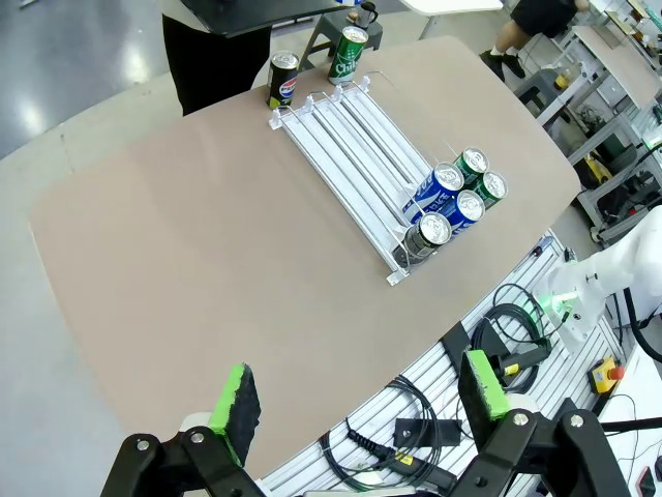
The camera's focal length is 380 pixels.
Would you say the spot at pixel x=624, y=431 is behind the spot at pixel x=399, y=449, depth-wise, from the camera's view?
no
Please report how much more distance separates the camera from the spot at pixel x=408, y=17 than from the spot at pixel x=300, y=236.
181.3 cm
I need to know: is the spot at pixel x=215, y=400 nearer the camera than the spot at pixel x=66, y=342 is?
yes
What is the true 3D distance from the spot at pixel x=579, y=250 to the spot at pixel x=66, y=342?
273.4 cm
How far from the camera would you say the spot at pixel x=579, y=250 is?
199.5 cm
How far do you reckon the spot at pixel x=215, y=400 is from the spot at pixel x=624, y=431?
64.6 cm
